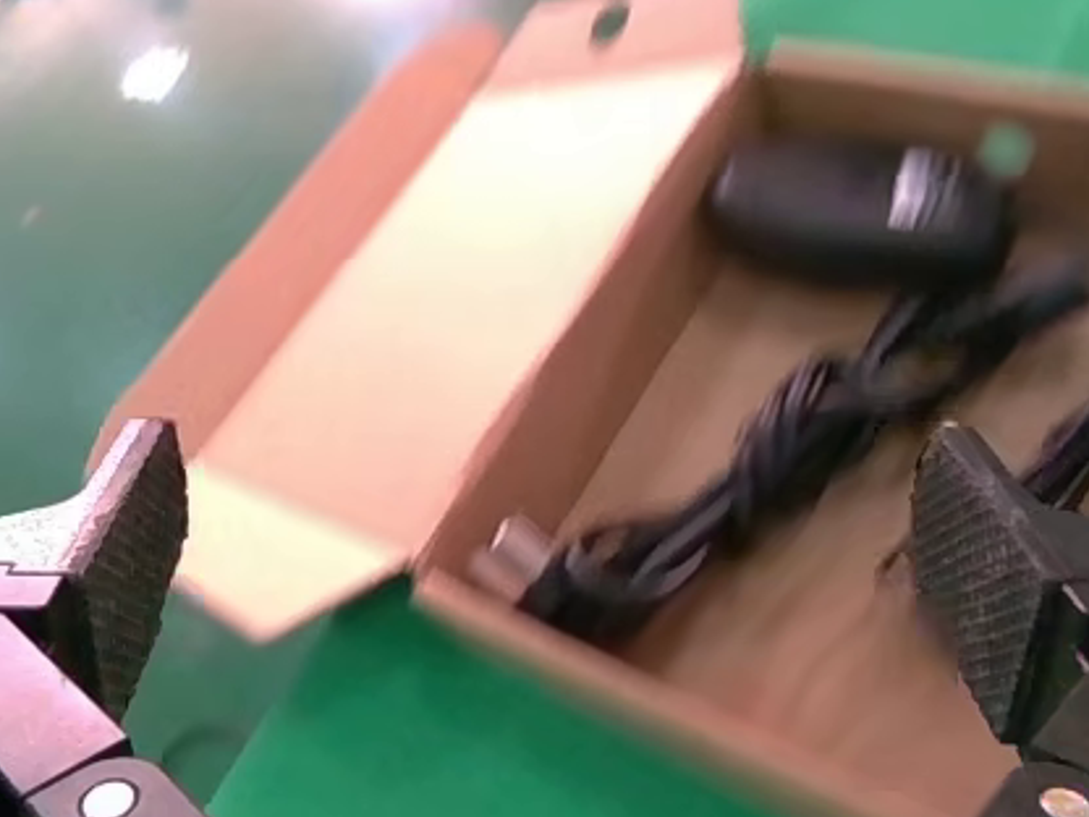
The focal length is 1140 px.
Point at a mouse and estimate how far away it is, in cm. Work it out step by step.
Pixel: (857, 205)
Edges: (704, 205), (1015, 226)
Size in the image = sqrt((1015 - 704)**2 + (226 - 205)**2) = 312 px
Physical size ~ 10.3 cm
Distance = focal length * physical size / size in the image = 1140 * 10.3 / 312 = 37.6 cm
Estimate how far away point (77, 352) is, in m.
1.593
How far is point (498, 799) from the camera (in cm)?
35.7
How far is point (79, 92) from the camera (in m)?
1.954
